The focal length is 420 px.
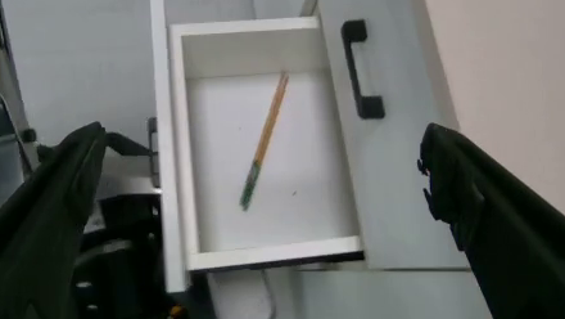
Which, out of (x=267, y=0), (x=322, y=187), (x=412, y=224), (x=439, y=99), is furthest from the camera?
(x=267, y=0)

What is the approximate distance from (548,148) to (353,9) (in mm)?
244

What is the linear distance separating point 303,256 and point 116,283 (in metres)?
0.438

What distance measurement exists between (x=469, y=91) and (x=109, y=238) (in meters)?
0.711

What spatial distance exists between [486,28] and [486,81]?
3.8 centimetres

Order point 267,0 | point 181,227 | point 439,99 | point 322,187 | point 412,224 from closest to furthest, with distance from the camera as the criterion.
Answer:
point 439,99
point 412,224
point 181,227
point 322,187
point 267,0

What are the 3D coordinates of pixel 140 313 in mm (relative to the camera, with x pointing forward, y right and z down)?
(774, -269, 290)

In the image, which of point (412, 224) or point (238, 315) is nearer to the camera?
point (412, 224)

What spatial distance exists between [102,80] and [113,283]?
22.61 inches

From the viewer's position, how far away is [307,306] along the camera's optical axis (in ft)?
2.719

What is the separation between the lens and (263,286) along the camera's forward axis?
736 millimetres

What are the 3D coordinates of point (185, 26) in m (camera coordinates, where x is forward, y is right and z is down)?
(0.578, -0.139, -0.189)

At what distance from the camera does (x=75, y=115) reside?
3.497 ft

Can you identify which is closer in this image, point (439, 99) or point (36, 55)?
point (439, 99)

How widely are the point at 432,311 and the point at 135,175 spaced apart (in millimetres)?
601

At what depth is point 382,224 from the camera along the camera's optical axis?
43.5cm

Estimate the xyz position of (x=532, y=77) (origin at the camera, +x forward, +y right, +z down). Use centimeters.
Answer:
(28.3, 15.8, -5.2)

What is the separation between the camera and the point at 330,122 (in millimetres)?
703

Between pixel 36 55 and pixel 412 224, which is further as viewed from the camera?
pixel 36 55

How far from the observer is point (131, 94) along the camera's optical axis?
3.545 ft

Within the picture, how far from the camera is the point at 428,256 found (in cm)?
35.1

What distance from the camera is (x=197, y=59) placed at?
64.2 cm

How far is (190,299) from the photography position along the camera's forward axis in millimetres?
752
